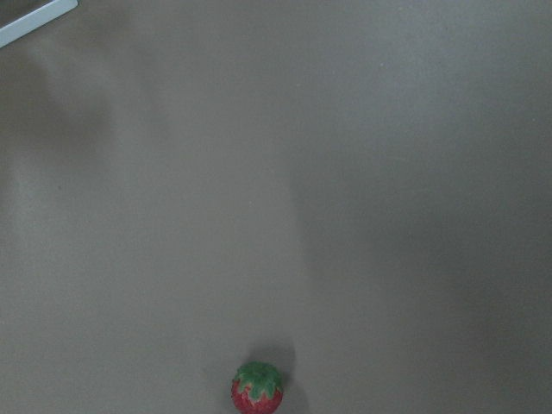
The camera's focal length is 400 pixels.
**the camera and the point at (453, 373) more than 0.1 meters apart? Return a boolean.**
true

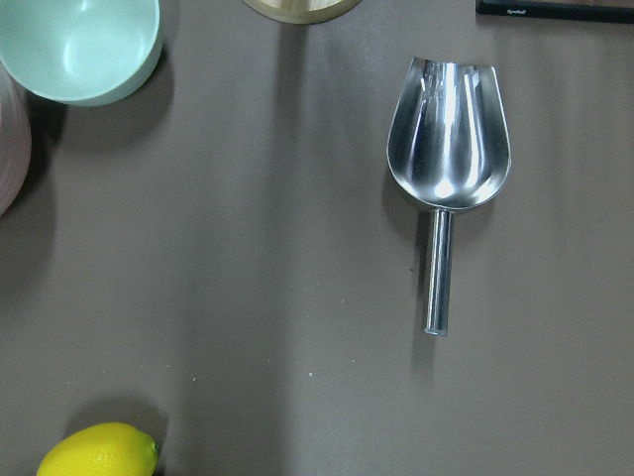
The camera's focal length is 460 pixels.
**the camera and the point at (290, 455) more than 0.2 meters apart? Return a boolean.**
true

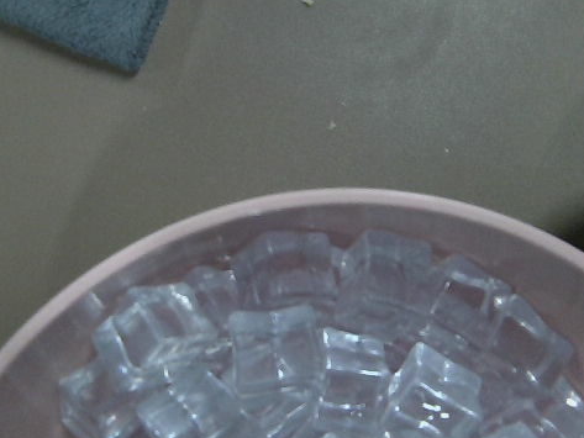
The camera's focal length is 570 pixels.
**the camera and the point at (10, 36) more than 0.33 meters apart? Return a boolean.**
false

